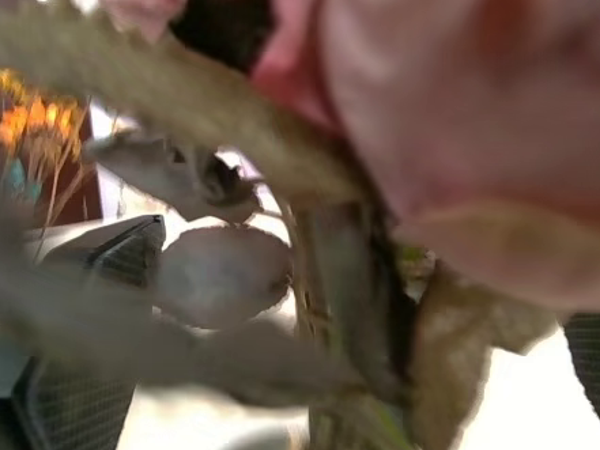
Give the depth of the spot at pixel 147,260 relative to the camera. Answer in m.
0.093 m

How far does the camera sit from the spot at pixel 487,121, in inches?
2.1 in

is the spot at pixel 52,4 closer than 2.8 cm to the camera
nope

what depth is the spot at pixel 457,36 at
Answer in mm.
50 mm

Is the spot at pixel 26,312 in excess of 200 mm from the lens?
nope

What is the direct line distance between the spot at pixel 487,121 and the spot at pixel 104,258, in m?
0.058 m

